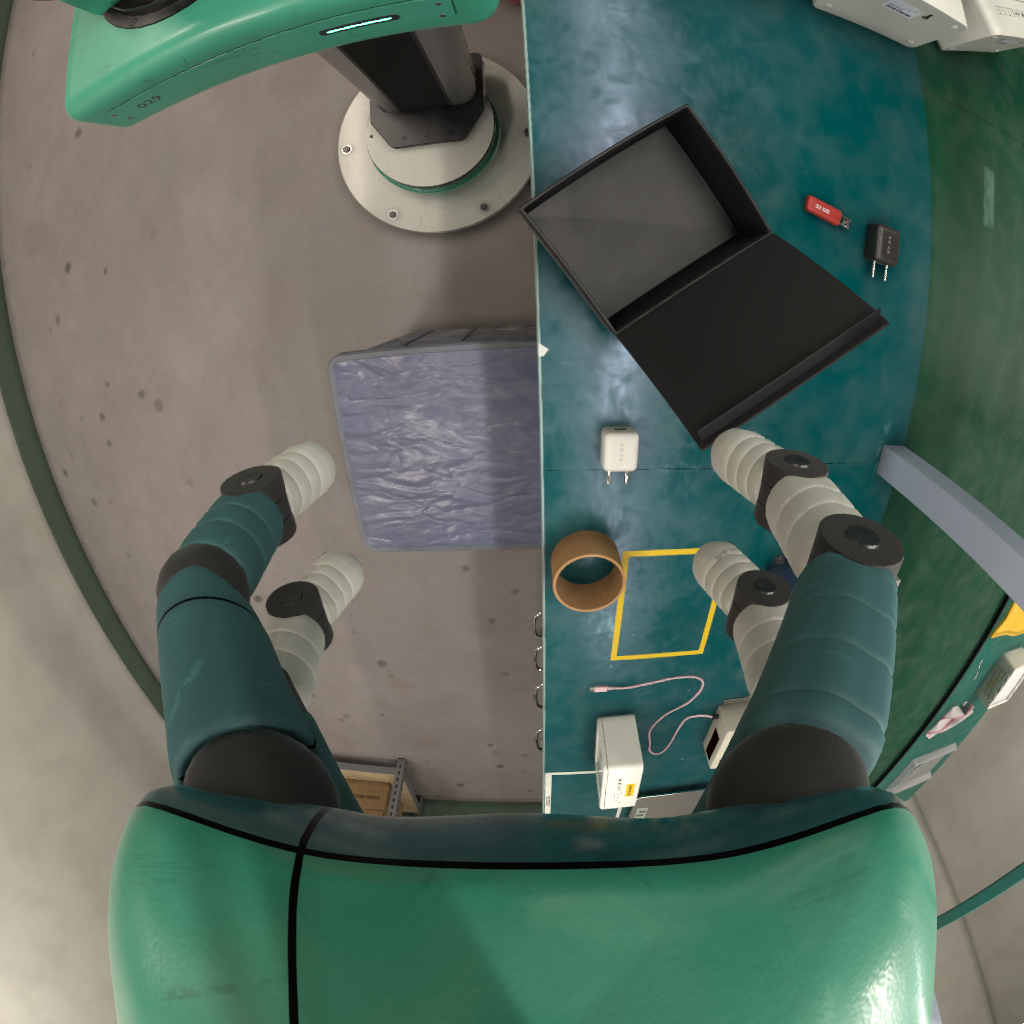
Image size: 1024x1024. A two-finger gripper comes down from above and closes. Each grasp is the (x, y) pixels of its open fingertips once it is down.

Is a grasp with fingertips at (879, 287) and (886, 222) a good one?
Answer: Yes

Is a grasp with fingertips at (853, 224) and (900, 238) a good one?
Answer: Yes

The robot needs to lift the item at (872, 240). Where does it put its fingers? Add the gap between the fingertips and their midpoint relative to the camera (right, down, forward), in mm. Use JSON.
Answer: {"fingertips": [[866, 215], [884, 286]], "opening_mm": 83, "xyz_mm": [394, -282, 363]}

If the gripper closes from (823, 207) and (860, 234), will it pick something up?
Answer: No

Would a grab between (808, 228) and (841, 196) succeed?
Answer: Yes

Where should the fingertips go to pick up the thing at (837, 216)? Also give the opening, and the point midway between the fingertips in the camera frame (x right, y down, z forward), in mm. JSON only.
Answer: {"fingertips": [[823, 231], [830, 195]], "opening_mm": 43, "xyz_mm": [324, -307, 355]}

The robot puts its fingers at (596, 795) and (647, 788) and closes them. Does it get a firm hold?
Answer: No

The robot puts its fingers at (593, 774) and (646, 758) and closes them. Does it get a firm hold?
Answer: Yes

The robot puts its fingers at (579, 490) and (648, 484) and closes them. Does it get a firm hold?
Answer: No

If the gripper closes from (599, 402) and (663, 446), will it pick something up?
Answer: No

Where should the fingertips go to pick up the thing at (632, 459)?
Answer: [[591, 448], [644, 446]]

